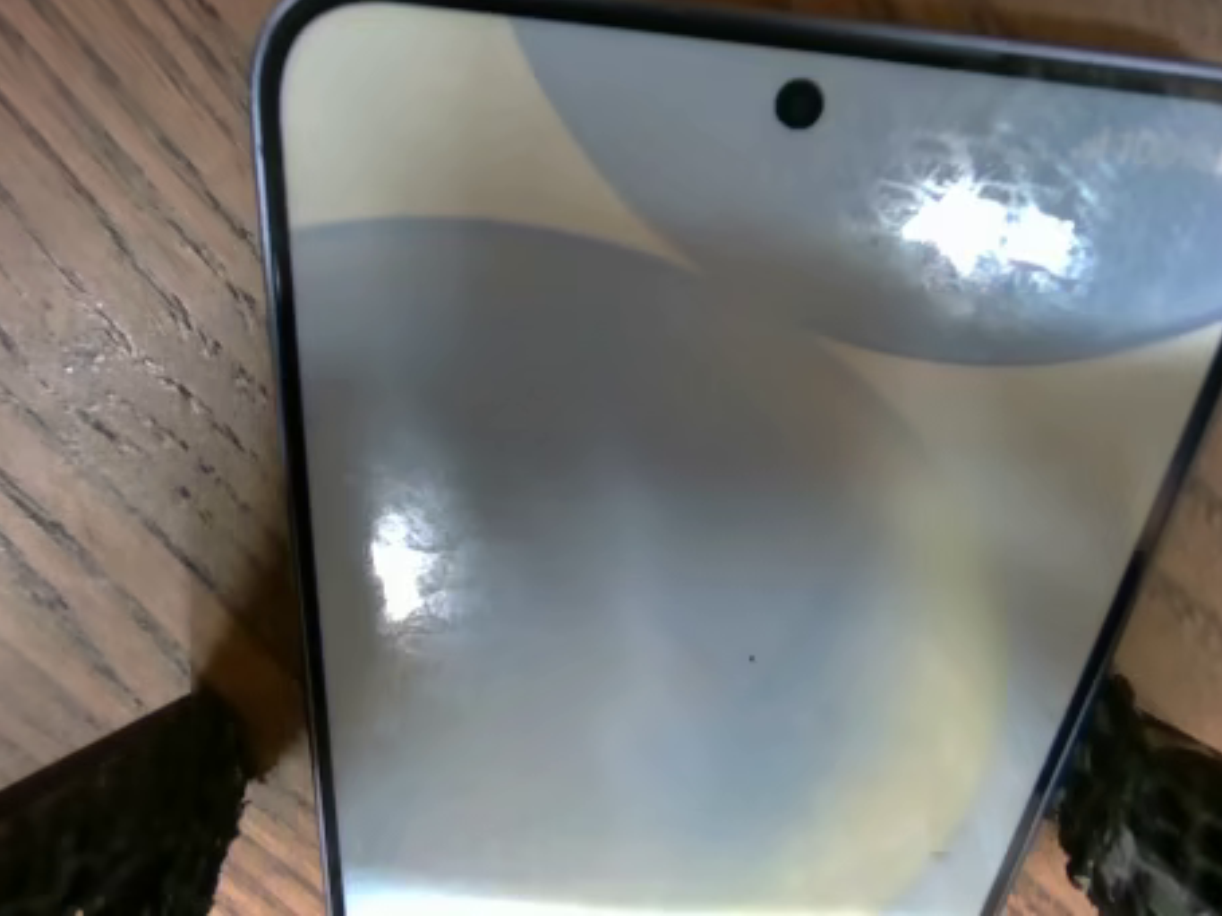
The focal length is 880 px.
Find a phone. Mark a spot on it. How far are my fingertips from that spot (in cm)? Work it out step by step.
Where the fingertips would meet: at (657, 742), depth ≈ 9.5 cm
Phone: at (766, 296), depth ≈ 7.1 cm
Ahead = object depth - fingertip depth = 7.1 - 9.5 = -2.4 cm
Right of the fingertips ≈ 0.9 cm
Down from the fingertips ≈ -4.5 cm
Distance = sqrt(ahead^2 + right^2 + down^2) = sqrt((-2.4)^2 + 0.9^2 + (-4.5)^2) = 5.2 cm
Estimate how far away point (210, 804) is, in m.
0.090
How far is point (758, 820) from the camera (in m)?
0.096
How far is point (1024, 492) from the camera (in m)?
0.080
